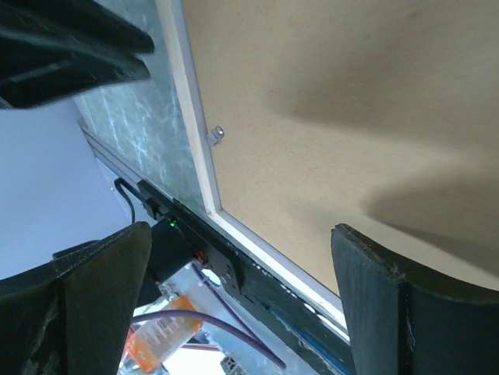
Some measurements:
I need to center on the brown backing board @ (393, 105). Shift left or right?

Right

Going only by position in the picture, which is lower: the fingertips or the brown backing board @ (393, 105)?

The fingertips

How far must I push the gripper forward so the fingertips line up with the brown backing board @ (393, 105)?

About 1.7 cm

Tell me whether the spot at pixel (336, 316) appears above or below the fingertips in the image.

Below

